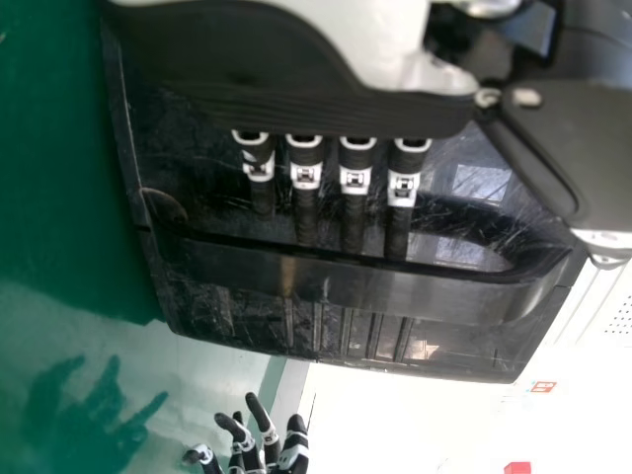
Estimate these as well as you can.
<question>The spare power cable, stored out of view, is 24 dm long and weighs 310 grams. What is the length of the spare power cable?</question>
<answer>The spare power cable is 24 dm long.</answer>
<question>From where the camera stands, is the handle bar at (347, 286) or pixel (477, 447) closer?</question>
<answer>the handle bar at (347, 286)</answer>
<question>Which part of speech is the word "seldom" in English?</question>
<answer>An adverb</answer>
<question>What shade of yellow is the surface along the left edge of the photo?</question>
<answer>It is green, not yellow.</answer>
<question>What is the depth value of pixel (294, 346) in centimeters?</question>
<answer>24.1cm</answer>
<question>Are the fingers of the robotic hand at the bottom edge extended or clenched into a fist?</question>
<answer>Extended</answer>
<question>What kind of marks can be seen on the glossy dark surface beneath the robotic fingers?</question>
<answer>Light scratches and scuffs</answer>
